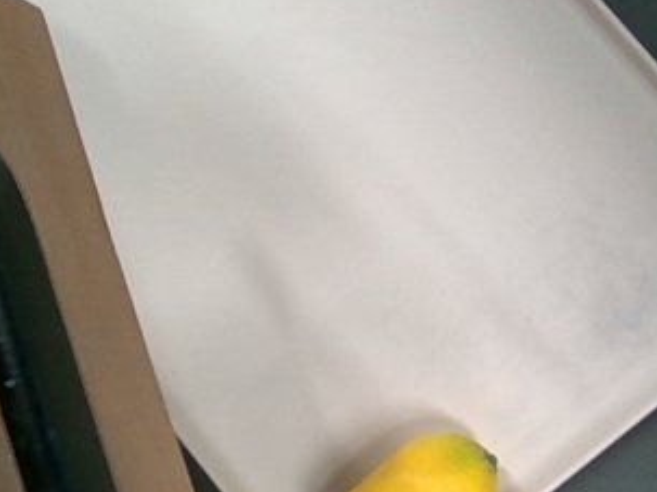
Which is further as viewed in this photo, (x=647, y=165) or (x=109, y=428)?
(x=647, y=165)

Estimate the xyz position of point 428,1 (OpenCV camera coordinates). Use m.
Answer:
(0.045, -0.110, 0.377)

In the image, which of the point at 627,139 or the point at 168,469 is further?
the point at 627,139

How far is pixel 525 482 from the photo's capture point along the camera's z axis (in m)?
0.36

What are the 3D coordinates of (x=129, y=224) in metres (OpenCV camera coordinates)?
(-0.092, -0.010, 0.410)

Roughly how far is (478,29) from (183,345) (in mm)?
199

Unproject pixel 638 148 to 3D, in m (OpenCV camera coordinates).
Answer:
(0.135, -0.043, 0.353)

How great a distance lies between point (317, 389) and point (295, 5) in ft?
0.58

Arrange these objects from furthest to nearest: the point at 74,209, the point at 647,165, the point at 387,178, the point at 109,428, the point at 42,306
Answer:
the point at 387,178 > the point at 647,165 > the point at 74,209 > the point at 109,428 > the point at 42,306

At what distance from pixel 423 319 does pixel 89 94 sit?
0.19 meters

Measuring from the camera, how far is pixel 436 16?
37.5 cm

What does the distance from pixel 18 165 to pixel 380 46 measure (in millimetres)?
216

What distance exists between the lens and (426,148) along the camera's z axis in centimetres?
37.6

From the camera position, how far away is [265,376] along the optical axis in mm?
392

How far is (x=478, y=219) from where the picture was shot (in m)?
0.37

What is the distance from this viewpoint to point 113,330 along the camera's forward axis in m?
0.22

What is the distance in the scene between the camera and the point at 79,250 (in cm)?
21.5

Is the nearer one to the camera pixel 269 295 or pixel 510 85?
pixel 510 85

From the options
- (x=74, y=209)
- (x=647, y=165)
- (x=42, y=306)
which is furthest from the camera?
(x=647, y=165)

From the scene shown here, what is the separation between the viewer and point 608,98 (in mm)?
356

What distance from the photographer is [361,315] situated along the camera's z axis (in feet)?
1.25

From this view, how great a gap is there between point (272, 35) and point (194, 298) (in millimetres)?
127

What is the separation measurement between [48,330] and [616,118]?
29.5 cm
